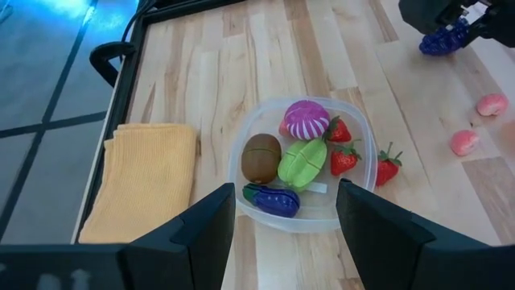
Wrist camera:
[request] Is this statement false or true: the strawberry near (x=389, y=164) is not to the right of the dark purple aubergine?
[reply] false
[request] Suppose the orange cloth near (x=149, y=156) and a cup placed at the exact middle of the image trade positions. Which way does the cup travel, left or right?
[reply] left
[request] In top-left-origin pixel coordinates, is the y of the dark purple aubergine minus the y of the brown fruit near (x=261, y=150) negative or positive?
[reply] positive
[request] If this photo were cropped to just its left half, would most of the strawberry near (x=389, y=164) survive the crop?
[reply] no
